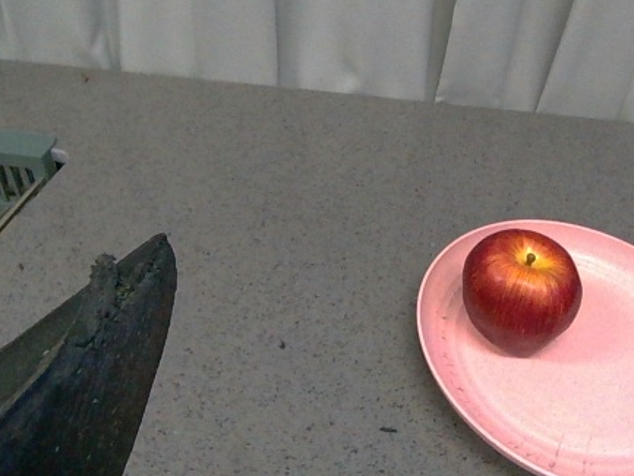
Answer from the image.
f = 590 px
* **required jaw opening for the apple:** 79 mm
